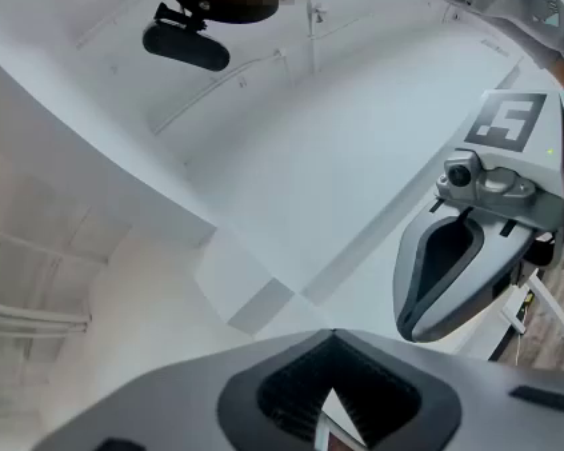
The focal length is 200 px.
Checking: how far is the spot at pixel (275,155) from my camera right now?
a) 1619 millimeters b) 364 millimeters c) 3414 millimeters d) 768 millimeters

a

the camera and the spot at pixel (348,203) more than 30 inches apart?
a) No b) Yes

b

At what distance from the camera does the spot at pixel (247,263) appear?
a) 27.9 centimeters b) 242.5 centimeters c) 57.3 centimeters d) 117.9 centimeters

d

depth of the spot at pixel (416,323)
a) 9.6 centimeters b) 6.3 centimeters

a

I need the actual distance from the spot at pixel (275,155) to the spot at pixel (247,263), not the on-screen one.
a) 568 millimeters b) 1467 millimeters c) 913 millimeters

c

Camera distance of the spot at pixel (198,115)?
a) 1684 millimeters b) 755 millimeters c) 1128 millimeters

a

